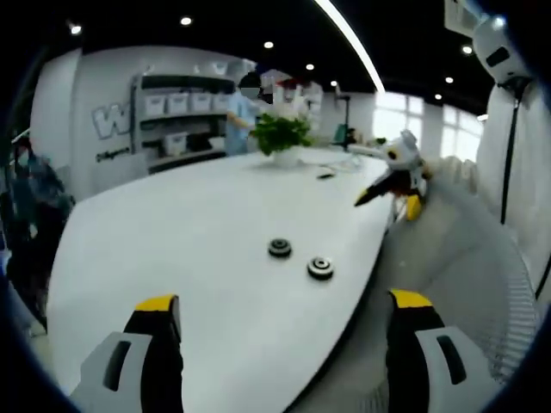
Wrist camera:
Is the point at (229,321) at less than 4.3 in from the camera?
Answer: nope
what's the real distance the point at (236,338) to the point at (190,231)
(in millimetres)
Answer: Roughly 282 mm in a straight line.
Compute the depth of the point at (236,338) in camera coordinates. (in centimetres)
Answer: Depth: 17.5 cm.
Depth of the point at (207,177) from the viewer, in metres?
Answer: Its depth is about 0.812 m.
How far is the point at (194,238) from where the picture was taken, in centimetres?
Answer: It's about 36.0 cm away.
